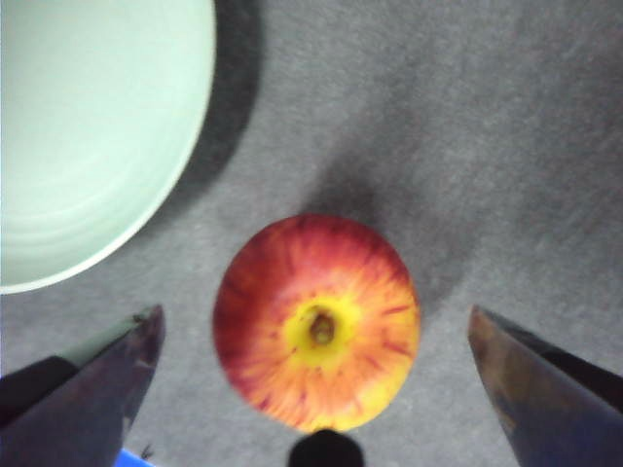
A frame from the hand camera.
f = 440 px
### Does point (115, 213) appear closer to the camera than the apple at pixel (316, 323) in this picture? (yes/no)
no

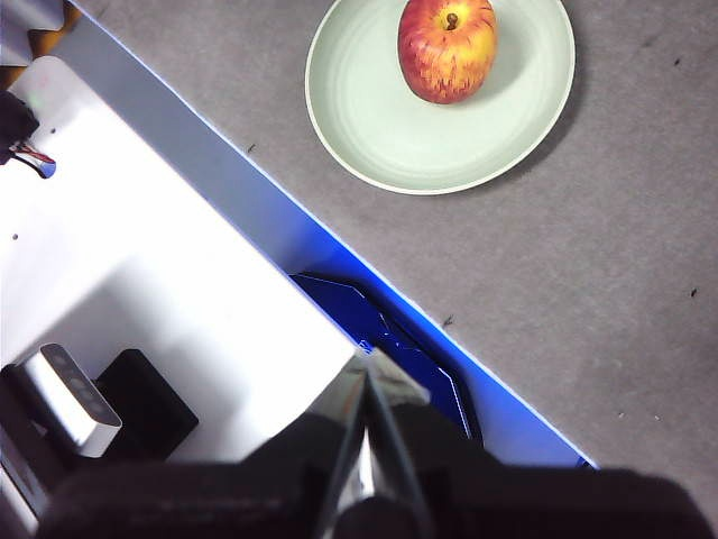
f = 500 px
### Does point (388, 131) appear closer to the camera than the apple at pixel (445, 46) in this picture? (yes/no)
no

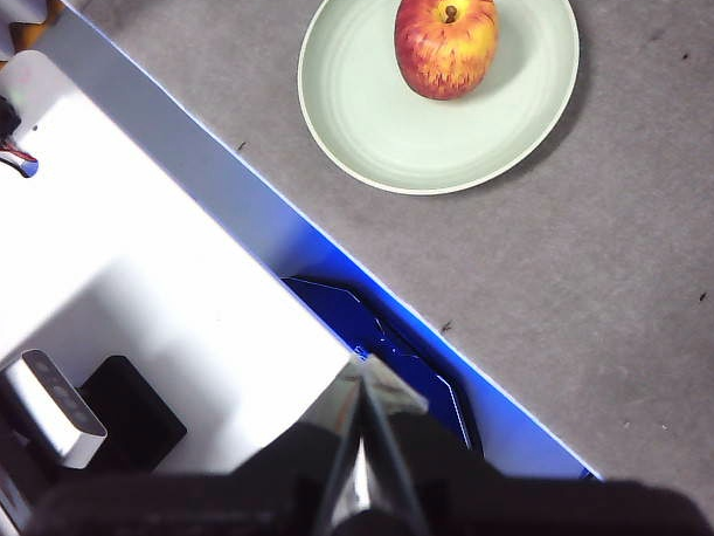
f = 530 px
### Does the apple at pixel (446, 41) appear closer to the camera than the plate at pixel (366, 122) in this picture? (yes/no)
yes

